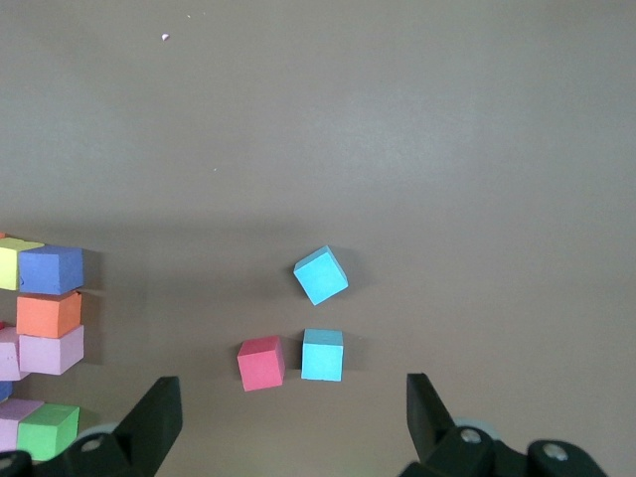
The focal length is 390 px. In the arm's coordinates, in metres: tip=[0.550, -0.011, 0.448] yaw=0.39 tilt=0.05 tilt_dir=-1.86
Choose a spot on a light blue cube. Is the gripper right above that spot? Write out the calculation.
Light blue cube: pixel (319, 272)
Going straight down, the gripper lands at: (318, 234)
Offset right in the picture ≈ 0.001 m
Offset up in the picture ≈ -0.049 m
Picture right, in the arm's axes = (cos(yaw), sin(yaw)) = (cos(0.39), sin(0.39)) = (0.925, 0.380)
Picture up, in the arm's axes = (-sin(yaw), cos(yaw)) = (-0.380, 0.925)
Move = offset right * picture right + offset up * picture up = 0.001 * (0.925, 0.380) + (-0.049) * (-0.380, 0.925) = (0.020, -0.045) m
Target = tip + move = (0.550, -0.011) + (0.020, -0.045) = (0.570, -0.056) m
Length of the move = sqrt(0.020^2 + (-0.045)^2) = 0.049 m
Lined up (within 0.02 m)? 0.049 >= 0.02, so no
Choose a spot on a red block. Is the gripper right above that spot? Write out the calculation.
Red block: pixel (261, 363)
Going straight down, the gripper lands at: (318, 234)
Offset right in the picture ≈ -0.088 m
Offset up in the picture ≈ -0.190 m
Picture right, in the arm's axes = (cos(yaw), sin(yaw)) = (cos(0.39), sin(0.39)) = (0.925, 0.380)
Picture up, in the arm's axes = (-sin(yaw), cos(yaw)) = (-0.380, 0.925)
Move = offset right * picture right + offset up * picture up = -0.088 * (0.925, 0.380) + (-0.190) * (-0.380, 0.925) = (-0.009, -0.209) m
Target = tip + move = (0.550, -0.011) + (-0.009, -0.209) = (0.541, -0.220) m
Length of the move = sqrt((-0.009)^2 + (-0.209)^2) = 0.209 m
Lined up (within 0.02 m)? 0.209 >= 0.02, so no
